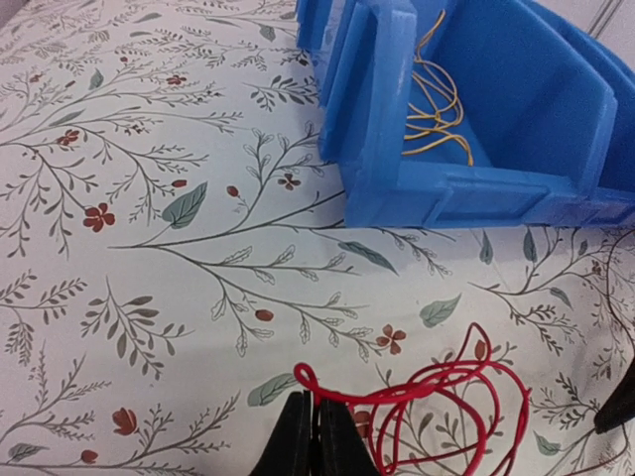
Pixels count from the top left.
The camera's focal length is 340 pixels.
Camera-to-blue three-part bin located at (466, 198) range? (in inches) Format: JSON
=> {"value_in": 5.9}
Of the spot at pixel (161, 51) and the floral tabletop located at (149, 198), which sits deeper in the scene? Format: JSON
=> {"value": "spot at pixel (161, 51)"}
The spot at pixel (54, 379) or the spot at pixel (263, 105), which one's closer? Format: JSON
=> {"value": "spot at pixel (54, 379)"}
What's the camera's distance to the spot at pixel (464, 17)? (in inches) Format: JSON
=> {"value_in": 9.4}
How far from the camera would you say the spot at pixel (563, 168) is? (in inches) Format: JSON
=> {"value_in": 6.6}
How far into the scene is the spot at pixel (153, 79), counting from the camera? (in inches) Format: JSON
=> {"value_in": 8.6}
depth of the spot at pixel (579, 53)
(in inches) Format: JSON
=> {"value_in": 9.9}
